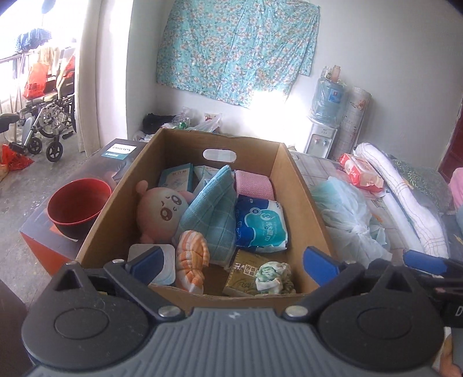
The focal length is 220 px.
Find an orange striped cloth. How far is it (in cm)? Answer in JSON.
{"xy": [192, 261], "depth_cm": 26.8}
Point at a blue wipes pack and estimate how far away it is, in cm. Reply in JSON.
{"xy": [260, 223], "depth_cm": 36.9}
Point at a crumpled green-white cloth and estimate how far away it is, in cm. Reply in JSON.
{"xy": [273, 275], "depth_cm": 26.3}
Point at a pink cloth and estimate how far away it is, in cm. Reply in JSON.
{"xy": [254, 185], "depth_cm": 48.0}
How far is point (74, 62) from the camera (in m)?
1.084
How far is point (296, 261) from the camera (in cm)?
32.4
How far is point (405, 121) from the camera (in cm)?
174.3
